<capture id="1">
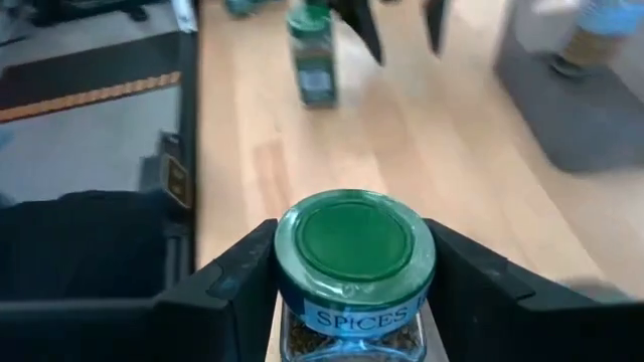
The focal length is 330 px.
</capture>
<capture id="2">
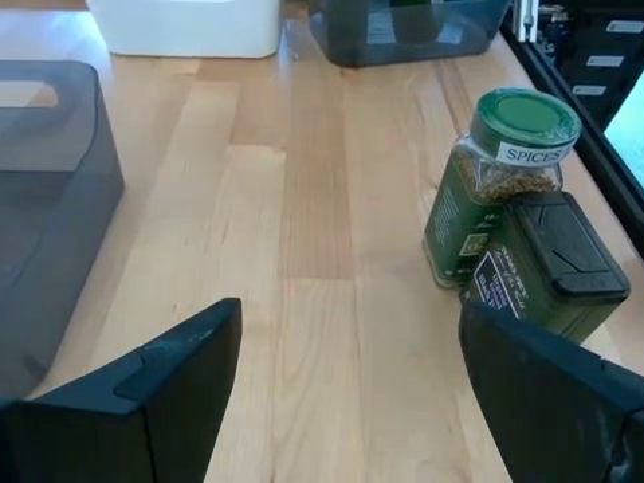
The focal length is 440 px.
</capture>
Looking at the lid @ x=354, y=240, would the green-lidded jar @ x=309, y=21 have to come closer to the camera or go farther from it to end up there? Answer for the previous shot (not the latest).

Closer.

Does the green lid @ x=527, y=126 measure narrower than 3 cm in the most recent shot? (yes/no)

No.

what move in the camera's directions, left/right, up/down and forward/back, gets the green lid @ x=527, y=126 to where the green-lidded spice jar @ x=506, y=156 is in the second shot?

Left: 0.9 cm, down: 1.3 cm, forward: 0.1 cm.

